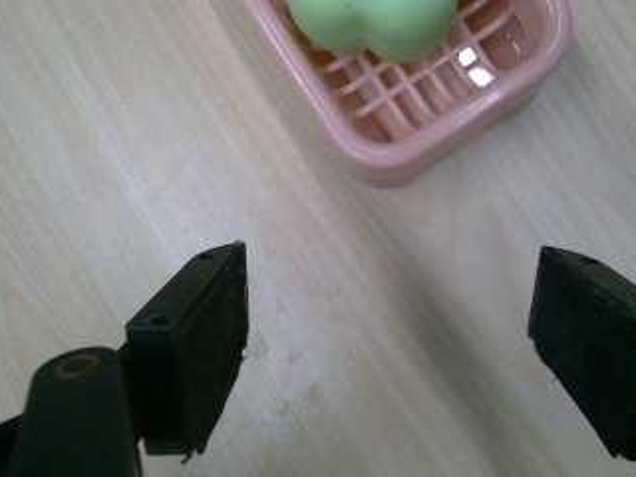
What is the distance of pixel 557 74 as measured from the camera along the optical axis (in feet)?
0.52

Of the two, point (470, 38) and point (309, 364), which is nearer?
point (470, 38)

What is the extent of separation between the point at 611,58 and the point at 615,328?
13.5 centimetres

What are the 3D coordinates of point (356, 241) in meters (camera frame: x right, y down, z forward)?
(0.015, 0.001, 0.169)

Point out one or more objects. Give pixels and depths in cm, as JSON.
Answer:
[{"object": "soap", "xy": [374, 26], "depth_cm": 12.4}, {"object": "dish", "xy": [444, 120], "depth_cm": 13.2}]

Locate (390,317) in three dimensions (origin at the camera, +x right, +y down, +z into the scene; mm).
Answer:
(28, 30, 166)

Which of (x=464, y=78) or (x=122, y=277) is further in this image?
(x=122, y=277)

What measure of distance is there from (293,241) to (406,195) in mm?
48

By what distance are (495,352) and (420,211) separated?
0.199 feet

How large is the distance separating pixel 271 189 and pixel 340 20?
0.07m

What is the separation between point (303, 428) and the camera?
172 mm

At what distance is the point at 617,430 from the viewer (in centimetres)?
6.6

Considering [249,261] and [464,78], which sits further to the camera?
[249,261]

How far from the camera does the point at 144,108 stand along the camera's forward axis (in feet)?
0.61

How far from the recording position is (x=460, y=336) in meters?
0.16

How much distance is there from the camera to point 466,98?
13.3cm

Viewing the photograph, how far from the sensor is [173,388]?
0.220ft

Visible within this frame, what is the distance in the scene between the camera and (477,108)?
0.13 m
